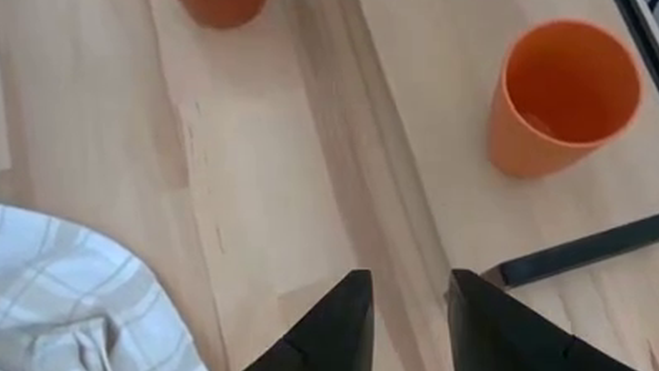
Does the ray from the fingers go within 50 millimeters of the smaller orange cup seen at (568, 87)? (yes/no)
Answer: no
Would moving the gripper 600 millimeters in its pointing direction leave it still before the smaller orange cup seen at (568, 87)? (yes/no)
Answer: no
